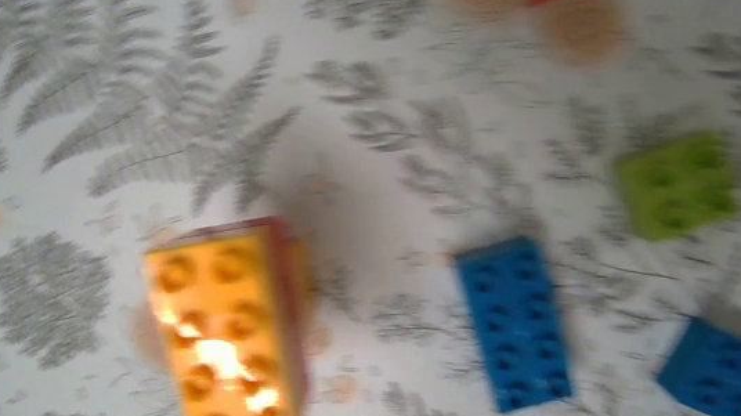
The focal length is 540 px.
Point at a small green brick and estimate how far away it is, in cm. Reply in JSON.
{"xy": [676, 185], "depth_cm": 18.7}
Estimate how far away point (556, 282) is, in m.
0.219
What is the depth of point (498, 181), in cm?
21.2
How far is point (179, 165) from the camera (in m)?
0.221
